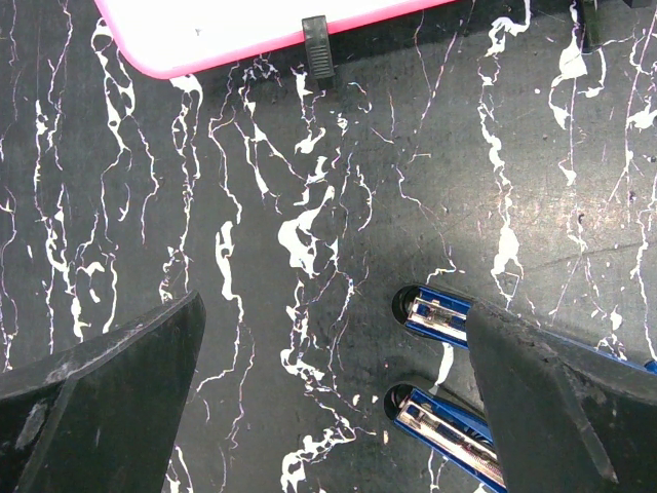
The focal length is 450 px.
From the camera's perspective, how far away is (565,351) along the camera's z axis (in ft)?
0.306

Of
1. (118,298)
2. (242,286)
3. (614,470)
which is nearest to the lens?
(614,470)

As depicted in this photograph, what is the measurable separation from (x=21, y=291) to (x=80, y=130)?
0.134m

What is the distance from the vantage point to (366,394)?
0.273m

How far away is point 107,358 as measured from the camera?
91 mm

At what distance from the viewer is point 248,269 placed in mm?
295

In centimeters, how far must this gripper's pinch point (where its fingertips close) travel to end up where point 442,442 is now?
13.5

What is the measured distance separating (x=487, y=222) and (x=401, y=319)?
0.076m

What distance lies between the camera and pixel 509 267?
0.822ft

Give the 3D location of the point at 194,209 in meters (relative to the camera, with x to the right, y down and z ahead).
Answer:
(-0.092, -0.026, 0.307)

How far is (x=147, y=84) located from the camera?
1.042ft

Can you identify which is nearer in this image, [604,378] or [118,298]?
[604,378]

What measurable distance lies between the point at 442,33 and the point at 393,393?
0.707 feet

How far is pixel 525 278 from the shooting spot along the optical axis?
0.814ft

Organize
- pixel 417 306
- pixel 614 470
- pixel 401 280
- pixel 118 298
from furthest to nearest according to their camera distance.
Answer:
pixel 118 298 → pixel 401 280 → pixel 417 306 → pixel 614 470

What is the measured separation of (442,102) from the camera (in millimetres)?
261

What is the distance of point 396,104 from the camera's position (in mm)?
269

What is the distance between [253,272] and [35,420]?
22.5cm

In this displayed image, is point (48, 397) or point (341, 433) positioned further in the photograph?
point (341, 433)

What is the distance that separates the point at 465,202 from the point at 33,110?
12.99 inches

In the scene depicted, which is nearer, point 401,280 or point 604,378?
point 604,378

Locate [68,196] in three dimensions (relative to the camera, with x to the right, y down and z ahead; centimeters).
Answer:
(-19.5, -3.7, 33.6)

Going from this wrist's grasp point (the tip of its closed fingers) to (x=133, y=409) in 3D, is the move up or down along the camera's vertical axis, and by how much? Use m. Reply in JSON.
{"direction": "down", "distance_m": 0.018}

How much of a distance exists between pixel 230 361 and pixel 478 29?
0.258 m

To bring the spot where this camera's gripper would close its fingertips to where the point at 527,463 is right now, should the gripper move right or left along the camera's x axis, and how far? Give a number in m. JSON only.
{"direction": "right", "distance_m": 0.044}

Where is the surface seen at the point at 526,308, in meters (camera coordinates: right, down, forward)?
(0.112, 0.035, 0.248)

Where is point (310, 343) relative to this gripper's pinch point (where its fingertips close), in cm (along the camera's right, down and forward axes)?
(-1.2, 4.3, 13.4)
